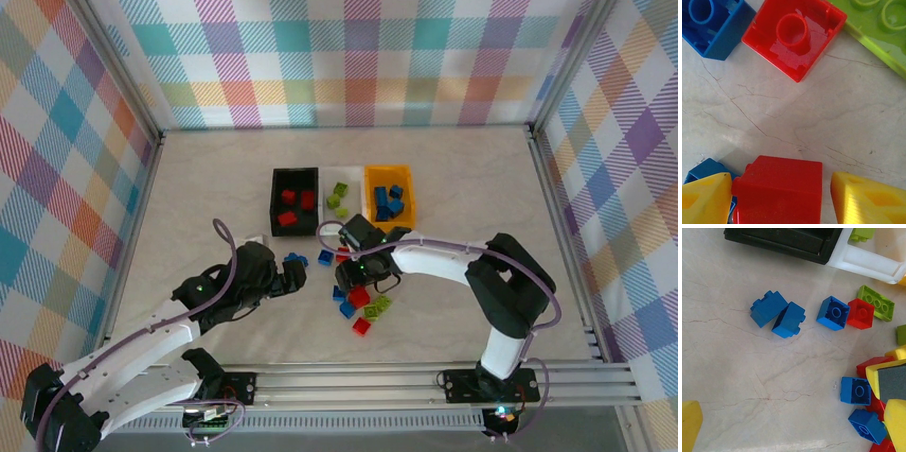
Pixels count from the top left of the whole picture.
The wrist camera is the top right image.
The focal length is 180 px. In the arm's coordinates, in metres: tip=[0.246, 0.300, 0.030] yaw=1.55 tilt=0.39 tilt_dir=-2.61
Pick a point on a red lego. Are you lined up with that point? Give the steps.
Red lego: at (781, 186)
Spot straight below the gripper: (780, 181)
Error right in the picture ≈ 0.003 m
Error up in the picture ≈ 0.005 m (as if seen from straight overhead; perspective puts the point's pixel below the landing spot)
Picture right, in the arm's axes = (cos(yaw), sin(yaw)) = (cos(1.55), sin(1.55)) = (0.021, 1.000)
Picture up, in the arm's axes = (-sin(yaw), cos(yaw)) = (-1.000, 0.021)
Move = error right · picture right + error up · picture up = 0.003 · (0.021, 1.000) + 0.005 · (-1.000, 0.021) = (-0.005, 0.003) m
Goal = tip + move = (0.246, 0.300) + (-0.005, 0.003) = (0.241, 0.303) m
Distance to move = √((-0.005)² + 0.003²) = 0.006 m
Lined up (within 0.02 m)? 0.006 < 0.02, so yes
